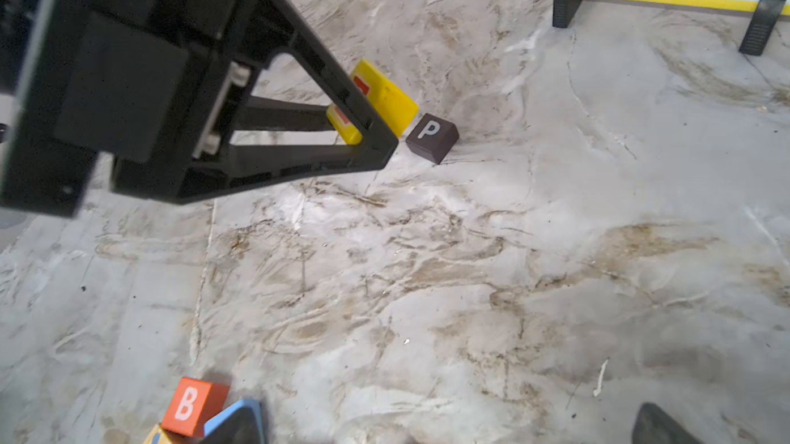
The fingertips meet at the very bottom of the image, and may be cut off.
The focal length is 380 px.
The planar move that aligns the end effector with the black block at column 430, row 141 is 1.5 centimetres to the left and 0.1 centimetres up.
In the camera picture, the vertical way to aim at the yellow block at column 393, row 103 is up.
Measured against the claw, the yellow block at column 393, row 103 lies left.
The approach depth from the fingertips to the black block at column 430, row 141 is about 21.6 centimetres.
